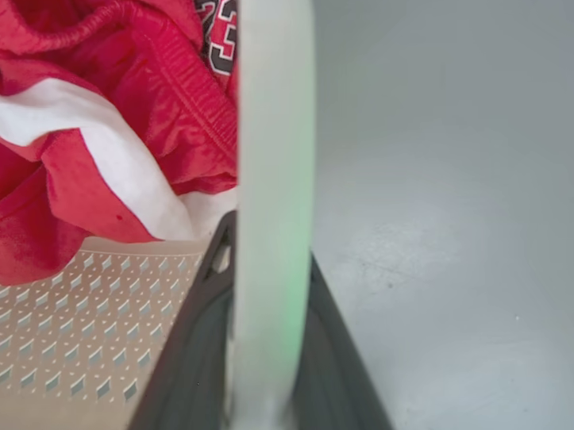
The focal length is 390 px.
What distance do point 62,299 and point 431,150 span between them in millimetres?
207

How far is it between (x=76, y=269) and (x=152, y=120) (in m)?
0.096

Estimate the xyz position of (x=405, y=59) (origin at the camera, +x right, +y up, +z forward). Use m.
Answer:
(0.058, 0.078, 0.198)

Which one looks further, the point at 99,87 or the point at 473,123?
the point at 473,123

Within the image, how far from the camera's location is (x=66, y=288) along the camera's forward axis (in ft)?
0.638

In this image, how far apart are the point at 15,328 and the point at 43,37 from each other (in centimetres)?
13.5

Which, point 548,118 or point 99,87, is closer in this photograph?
point 99,87

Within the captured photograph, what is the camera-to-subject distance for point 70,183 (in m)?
0.167

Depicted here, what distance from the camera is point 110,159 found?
157mm

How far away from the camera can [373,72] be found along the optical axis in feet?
0.662

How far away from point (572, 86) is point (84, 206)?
239mm

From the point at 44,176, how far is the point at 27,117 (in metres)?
0.043

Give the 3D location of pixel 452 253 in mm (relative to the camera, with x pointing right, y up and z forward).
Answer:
(96, -22, 240)

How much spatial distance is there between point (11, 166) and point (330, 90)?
16.2 cm

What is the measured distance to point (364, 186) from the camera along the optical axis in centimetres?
23.0

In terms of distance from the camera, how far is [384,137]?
21.6 cm

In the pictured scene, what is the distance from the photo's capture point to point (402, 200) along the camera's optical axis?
23.1 centimetres

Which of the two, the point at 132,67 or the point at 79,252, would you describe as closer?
the point at 132,67

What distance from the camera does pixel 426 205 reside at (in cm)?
23.0

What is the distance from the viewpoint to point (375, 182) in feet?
0.749

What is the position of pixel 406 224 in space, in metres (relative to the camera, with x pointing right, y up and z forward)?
(0.069, -0.005, 0.237)
